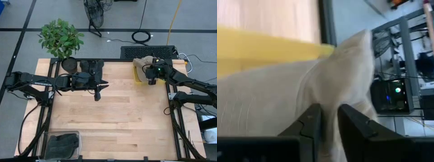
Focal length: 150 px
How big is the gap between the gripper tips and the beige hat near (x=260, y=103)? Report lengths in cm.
5.4 cm
